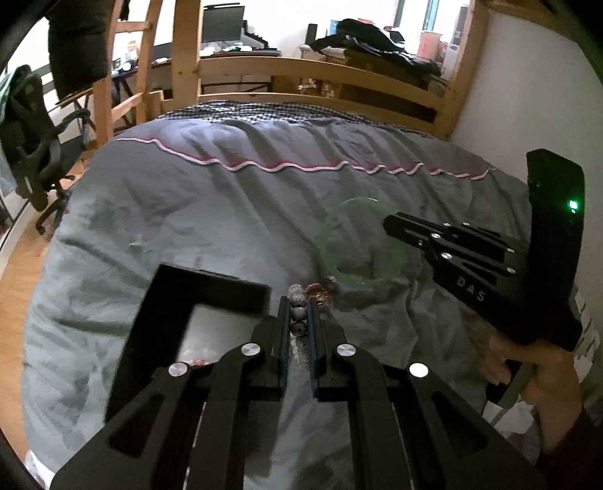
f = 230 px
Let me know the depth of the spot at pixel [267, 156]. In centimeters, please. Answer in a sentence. The spot at pixel [267, 156] sits 41.1 cm from the camera.
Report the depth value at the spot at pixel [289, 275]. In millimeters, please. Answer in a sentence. The spot at pixel [289, 275] sits 282 mm from the camera.
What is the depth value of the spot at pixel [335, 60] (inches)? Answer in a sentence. In camera coordinates, the spot at pixel [335, 60] has a depth of 30.2 in.
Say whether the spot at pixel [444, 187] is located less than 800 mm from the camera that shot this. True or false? True
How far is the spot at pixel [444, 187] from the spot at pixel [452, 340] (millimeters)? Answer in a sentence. Measured point to point, the spot at pixel [444, 187] and the spot at pixel [452, 340] are 336 mm apart.
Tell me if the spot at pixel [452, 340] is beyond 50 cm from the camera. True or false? False
